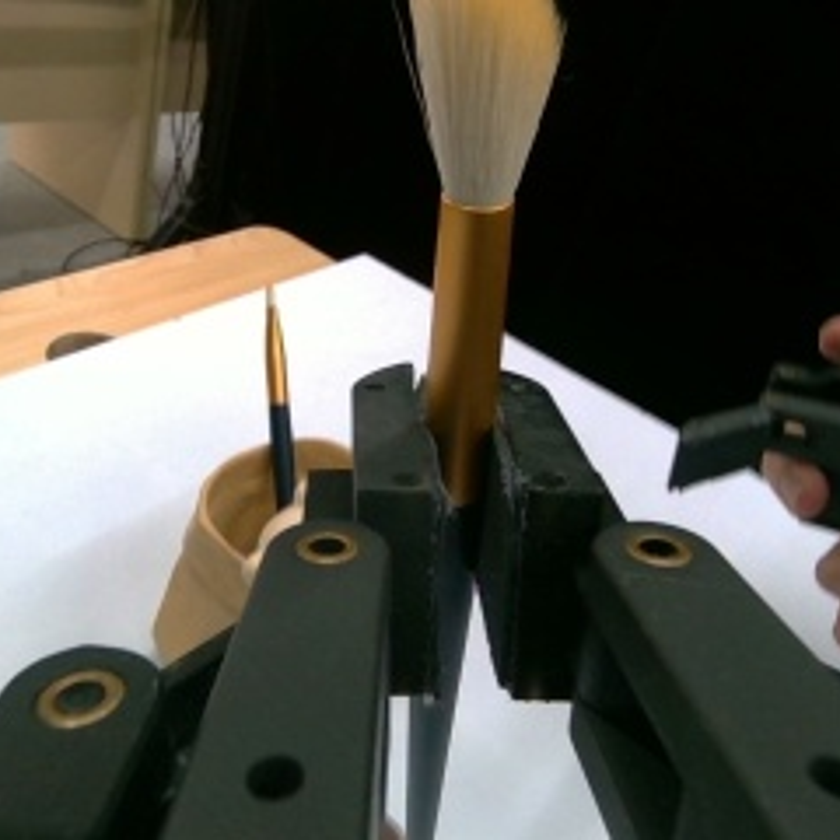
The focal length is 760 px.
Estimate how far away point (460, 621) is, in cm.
10.4
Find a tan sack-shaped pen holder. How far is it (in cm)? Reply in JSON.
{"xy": [225, 575], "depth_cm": 23.3}
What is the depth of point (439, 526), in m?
0.08
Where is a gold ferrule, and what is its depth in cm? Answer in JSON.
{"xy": [474, 246], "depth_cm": 8.7}
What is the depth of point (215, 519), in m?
0.27
